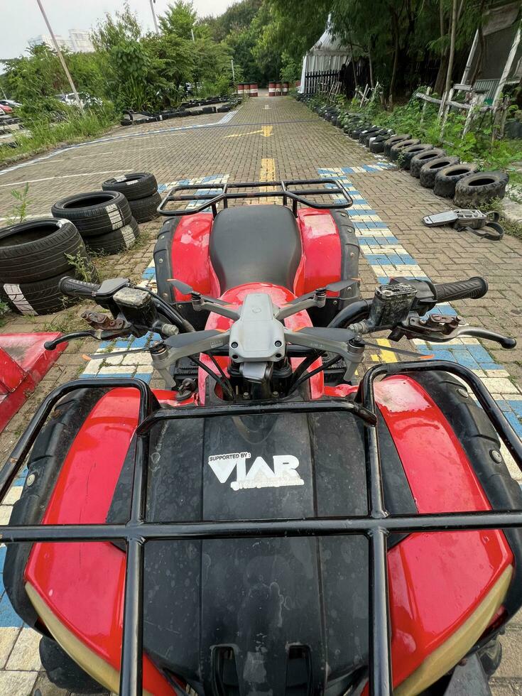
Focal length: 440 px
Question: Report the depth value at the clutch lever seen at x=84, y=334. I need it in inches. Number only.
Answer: 23.9

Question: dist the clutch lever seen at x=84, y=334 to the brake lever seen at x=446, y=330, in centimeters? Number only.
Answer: 48.9

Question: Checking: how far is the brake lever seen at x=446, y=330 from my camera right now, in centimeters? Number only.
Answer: 56.5

